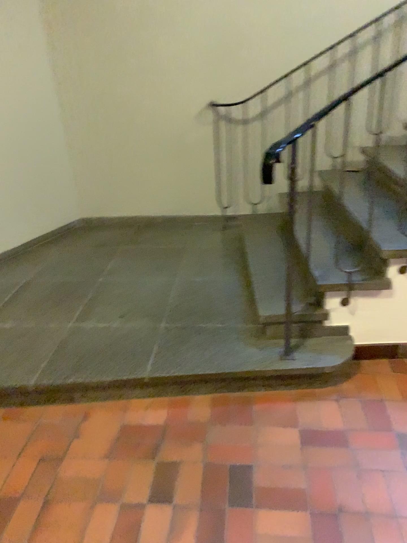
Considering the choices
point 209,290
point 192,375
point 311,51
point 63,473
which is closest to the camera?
point 63,473

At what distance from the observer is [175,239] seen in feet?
12.3

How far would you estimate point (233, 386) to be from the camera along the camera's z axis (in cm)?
226

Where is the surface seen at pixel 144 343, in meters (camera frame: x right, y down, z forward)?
(-0.31, 0.42, 2.43)

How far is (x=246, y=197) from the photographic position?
13.1ft

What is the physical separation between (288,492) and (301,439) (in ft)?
0.90

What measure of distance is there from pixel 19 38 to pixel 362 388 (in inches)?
133

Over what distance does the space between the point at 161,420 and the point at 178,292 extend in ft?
3.16

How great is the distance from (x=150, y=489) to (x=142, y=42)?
3190 mm

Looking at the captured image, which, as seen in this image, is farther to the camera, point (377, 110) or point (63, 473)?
point (377, 110)

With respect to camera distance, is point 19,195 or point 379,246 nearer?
point 379,246

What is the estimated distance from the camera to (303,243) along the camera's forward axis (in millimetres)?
2043

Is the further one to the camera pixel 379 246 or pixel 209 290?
pixel 209 290

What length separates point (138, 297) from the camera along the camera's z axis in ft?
9.48

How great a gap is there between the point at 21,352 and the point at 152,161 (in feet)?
6.96

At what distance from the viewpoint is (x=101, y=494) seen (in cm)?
177

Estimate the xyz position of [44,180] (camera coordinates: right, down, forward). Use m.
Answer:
(-1.34, -0.72, 3.83)

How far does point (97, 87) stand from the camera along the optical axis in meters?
3.73

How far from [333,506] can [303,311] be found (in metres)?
0.93

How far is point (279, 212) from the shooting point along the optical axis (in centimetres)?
392

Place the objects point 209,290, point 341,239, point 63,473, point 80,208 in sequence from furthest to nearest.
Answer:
point 80,208, point 209,290, point 341,239, point 63,473

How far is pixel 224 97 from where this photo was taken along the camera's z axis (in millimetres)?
3670

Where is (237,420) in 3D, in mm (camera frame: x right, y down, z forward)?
(161, 713, 2090)
